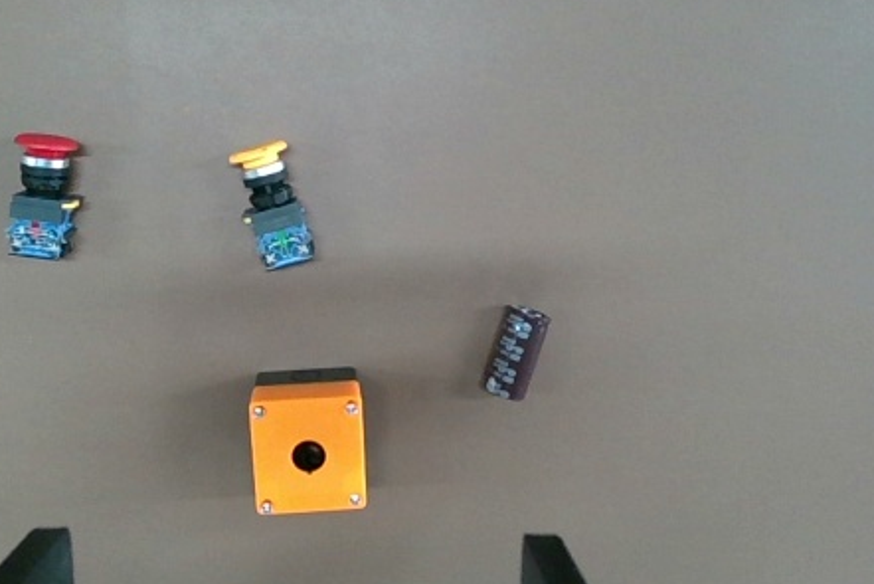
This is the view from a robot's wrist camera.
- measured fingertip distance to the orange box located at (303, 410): 13 in
